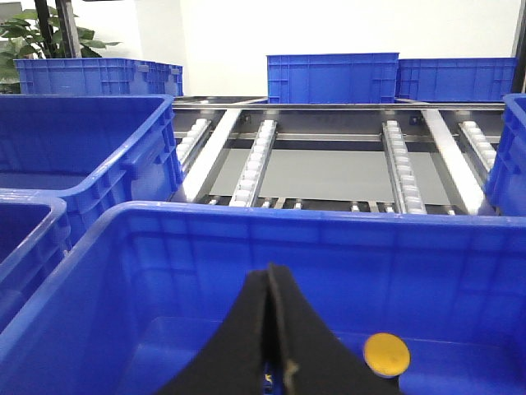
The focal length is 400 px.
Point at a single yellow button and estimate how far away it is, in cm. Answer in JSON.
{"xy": [387, 355], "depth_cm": 35.0}
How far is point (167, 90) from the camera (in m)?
1.88
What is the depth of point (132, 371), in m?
0.43
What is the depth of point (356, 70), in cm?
135.1
